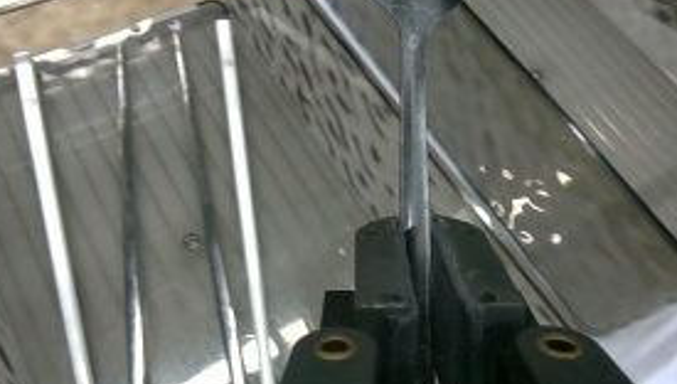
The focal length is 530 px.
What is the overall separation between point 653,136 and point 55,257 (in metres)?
0.295

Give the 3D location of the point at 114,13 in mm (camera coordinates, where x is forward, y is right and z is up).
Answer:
(279, -112, 89)

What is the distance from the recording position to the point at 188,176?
0.805ft

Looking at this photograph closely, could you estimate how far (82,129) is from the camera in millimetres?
254

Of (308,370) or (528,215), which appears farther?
(528,215)

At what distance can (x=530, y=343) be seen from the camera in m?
0.068

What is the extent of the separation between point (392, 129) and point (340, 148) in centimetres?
5.4

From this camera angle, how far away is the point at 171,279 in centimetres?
22.1

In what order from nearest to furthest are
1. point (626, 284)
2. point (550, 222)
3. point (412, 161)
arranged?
point (412, 161) < point (626, 284) < point (550, 222)

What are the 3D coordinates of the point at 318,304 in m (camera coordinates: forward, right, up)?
(0.219, -0.008, -0.047)

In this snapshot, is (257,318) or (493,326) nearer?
(493,326)

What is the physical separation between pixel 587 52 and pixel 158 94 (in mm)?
236

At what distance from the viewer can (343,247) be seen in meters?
0.233

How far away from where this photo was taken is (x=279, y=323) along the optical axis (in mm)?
214

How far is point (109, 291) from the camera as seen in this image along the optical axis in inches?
8.52

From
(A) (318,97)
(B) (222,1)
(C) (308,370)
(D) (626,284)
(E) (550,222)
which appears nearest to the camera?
(C) (308,370)

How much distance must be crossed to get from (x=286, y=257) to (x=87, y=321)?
0.267 feet

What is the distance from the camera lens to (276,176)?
249mm

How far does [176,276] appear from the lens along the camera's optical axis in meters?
0.221

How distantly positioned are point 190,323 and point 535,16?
0.845ft

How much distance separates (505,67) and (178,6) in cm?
18.2

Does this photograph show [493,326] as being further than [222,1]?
No

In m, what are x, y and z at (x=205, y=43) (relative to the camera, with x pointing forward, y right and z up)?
(0.285, -0.068, 0.077)
